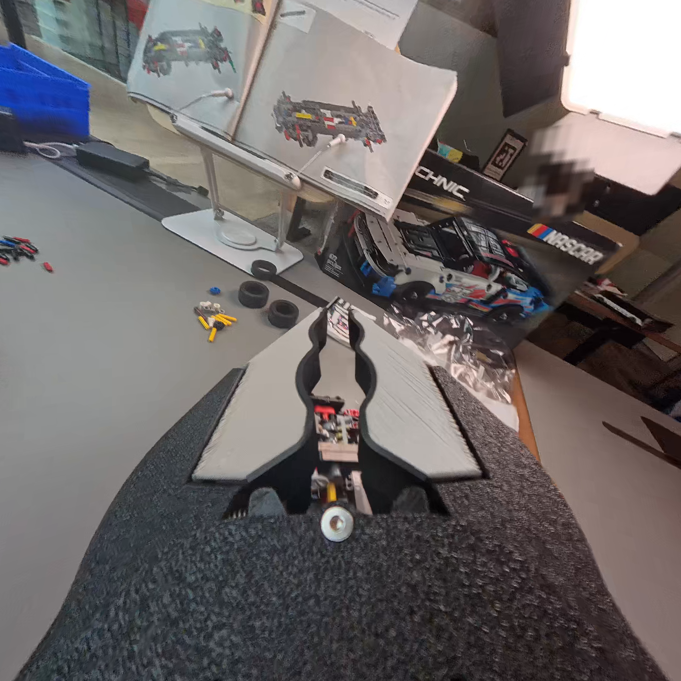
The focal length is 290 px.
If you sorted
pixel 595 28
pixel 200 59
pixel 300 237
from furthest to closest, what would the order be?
pixel 300 237 > pixel 200 59 > pixel 595 28

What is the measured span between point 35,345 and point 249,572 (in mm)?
361

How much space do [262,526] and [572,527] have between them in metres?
0.059

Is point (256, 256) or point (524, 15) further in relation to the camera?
point (256, 256)

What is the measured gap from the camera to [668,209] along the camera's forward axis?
1.257m

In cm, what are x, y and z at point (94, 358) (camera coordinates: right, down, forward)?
(-24.5, 1.8, 28.5)

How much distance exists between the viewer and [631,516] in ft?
1.119

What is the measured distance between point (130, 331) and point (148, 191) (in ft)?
1.345

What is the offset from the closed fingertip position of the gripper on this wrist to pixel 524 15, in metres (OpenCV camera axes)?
(0.217, -0.367, 0.183)

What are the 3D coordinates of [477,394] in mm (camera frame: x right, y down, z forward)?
(207, 81, 432)

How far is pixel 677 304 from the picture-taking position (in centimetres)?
310.9

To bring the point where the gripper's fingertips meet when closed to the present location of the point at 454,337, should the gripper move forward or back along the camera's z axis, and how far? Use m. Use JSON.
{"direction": "forward", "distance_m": 0.318}

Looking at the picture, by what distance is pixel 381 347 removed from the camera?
4.15 inches

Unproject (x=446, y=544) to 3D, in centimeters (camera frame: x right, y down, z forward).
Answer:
(1.8, 3.5, 4.9)

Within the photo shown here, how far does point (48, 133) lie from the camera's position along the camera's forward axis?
597 mm

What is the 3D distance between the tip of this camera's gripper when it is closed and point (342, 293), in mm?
408

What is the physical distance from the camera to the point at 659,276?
3.165 metres

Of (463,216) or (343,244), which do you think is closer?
(463,216)

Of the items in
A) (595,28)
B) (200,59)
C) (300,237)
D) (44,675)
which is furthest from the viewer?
(300,237)

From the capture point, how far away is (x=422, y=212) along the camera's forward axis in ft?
1.479

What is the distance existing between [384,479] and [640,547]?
0.440 meters

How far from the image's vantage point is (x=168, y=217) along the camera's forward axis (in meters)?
0.530

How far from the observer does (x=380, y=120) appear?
0.391 metres

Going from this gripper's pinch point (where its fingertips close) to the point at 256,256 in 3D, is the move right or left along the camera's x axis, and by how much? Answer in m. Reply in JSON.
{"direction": "left", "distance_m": 0.157}

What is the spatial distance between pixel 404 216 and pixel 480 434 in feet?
1.502

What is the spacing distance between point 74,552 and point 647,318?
2.103 m

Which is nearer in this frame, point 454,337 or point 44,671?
point 44,671
